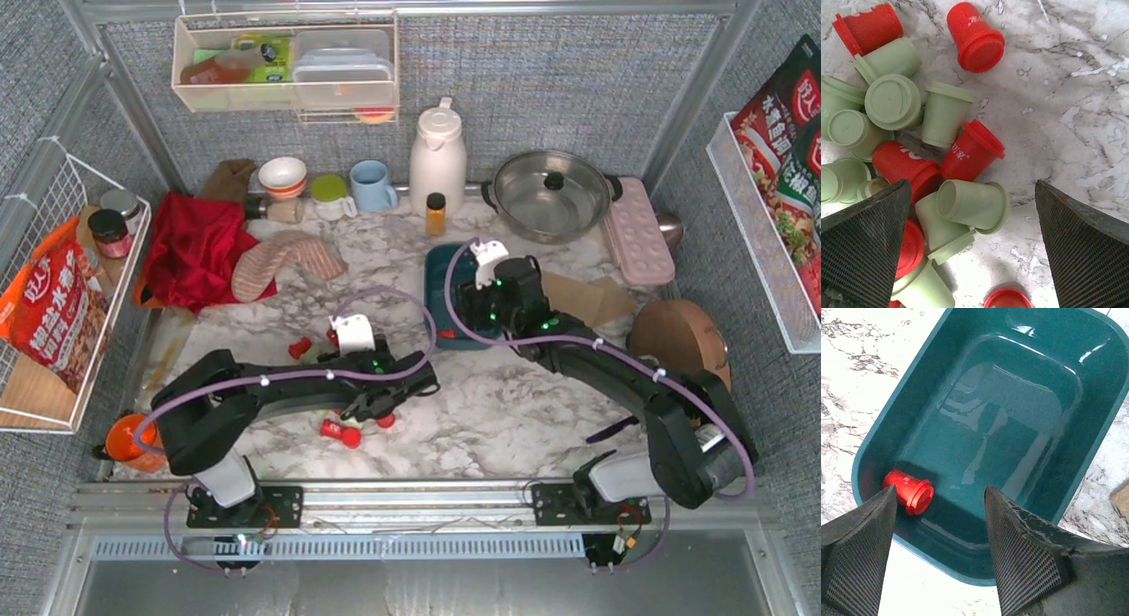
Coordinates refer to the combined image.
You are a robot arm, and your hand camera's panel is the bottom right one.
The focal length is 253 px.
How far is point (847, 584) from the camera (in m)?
0.072
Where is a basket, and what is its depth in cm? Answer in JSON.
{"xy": [1114, 385], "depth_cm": 20.8}
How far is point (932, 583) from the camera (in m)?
0.251
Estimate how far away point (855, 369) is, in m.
0.290
